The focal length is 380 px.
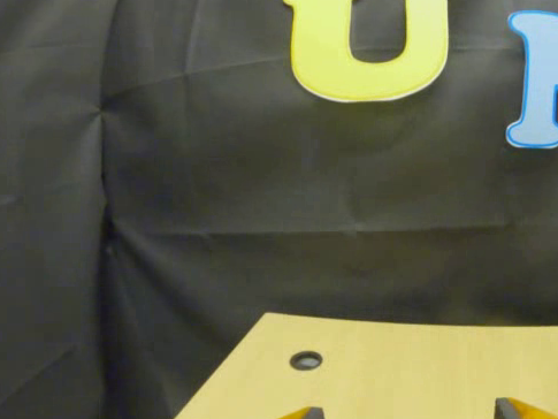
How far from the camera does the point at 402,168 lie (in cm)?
67.8

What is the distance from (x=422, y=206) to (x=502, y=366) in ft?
1.235

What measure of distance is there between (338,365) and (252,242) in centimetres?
36.9

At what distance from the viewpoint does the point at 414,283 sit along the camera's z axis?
70.6cm

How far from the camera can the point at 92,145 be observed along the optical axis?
0.921 meters

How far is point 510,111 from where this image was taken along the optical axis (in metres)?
0.579

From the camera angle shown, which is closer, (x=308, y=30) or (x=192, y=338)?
(x=308, y=30)

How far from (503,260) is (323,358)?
1.379ft

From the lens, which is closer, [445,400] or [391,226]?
[445,400]

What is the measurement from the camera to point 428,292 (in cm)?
69.8

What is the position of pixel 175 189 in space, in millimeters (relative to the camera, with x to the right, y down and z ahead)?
(-257, -59, 880)

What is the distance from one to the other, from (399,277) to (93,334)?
2.764 feet

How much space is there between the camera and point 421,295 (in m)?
0.704

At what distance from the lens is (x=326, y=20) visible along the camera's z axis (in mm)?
683

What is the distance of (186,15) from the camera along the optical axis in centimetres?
80.6

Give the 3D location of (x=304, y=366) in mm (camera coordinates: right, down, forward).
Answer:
(30, 304, 582)

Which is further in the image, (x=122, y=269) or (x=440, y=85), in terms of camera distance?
(x=122, y=269)

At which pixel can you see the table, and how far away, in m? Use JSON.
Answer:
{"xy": [404, 378], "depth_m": 0.507}
